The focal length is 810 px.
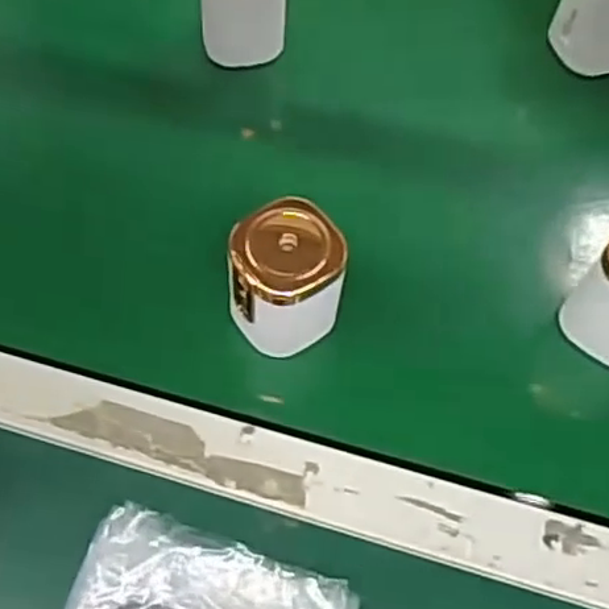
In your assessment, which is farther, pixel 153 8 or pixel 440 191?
pixel 440 191

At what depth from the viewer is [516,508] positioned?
422 mm

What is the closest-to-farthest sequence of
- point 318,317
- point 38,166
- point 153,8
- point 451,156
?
point 318,317 < point 153,8 < point 451,156 < point 38,166

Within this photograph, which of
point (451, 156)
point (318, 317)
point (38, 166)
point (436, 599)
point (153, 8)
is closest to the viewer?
point (436, 599)

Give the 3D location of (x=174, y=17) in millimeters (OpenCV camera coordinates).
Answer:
(-98, -215, 609)

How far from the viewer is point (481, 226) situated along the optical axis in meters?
0.677

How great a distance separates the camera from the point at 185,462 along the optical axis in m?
0.423

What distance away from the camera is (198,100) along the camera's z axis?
652mm

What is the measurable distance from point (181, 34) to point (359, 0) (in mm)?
137

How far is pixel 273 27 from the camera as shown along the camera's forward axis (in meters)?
0.552

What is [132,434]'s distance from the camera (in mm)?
428

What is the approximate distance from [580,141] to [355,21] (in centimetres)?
19.2

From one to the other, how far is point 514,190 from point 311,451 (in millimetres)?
329

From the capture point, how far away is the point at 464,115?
2.162 feet

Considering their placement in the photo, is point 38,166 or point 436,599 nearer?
point 436,599

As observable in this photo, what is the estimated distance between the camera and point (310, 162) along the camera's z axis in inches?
26.53

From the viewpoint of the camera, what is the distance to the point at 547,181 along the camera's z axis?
0.658 metres

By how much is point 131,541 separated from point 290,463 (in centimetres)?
9.7

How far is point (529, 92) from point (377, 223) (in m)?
0.148

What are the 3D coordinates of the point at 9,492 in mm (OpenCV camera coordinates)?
(-185, 118, 487)

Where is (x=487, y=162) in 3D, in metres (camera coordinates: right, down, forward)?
(0.141, -0.111, 0.665)

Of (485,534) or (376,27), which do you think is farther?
(376,27)

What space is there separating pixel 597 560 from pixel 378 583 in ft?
0.351
